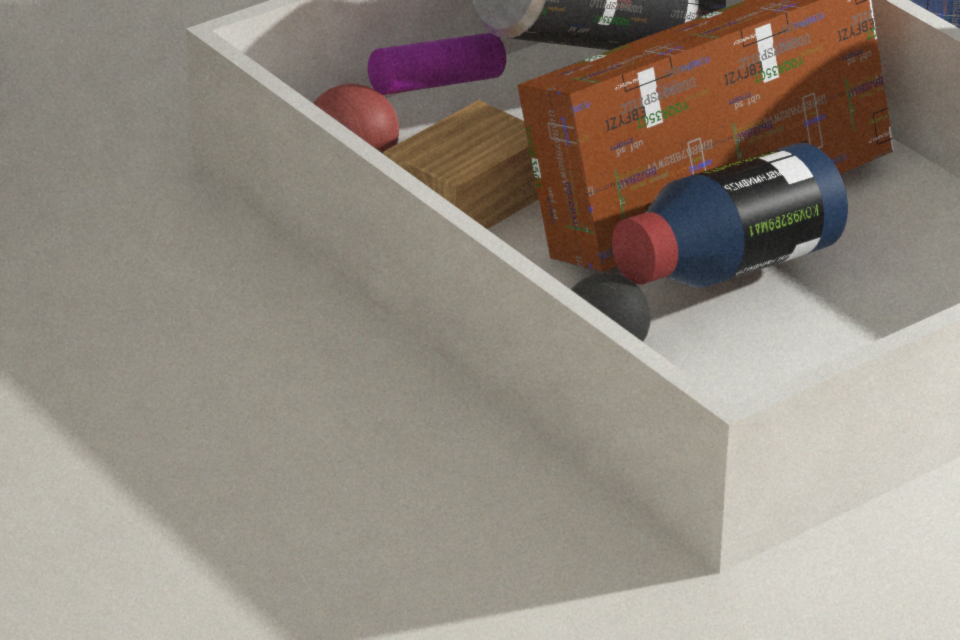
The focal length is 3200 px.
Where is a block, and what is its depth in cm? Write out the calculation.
Location: (473, 162)
Opposite edges: (443, 119), (498, 221)
Size in pixels = √((498 − 443)² + (221 − 119)²) = 116 px
Real size ≈ 5.7 cm
Depth = focal length × real size ÷ size in pixels = 3200 × 5.7 ÷ 116 = 157.2 cm
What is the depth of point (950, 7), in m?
1.596
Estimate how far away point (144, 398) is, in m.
1.407
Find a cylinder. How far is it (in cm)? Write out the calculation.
Location: (436, 63)
Opposite edges: (433, 41), (440, 86)
Size in pixels = √((440 − 433)² + (86 − 41)²) = 46 px
Real size ≈ 2.2 cm
Depth = focal length × real size ÷ size in pixels = 3200 × 2.2 ÷ 46 = 153.0 cm
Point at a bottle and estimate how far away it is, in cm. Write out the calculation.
Location: (735, 219)
Opposite edges: (615, 258), (843, 183)
Size in pixels = √((843 − 615)² + (258 − 183)²) = 240 px
Real size ≈ 11.4 cm
Depth = focal length × real size ÷ size in pixels = 3200 × 11.4 ÷ 240 = 152.0 cm
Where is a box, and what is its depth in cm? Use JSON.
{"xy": [699, 111], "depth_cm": 148.2}
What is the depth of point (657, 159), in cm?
147.2
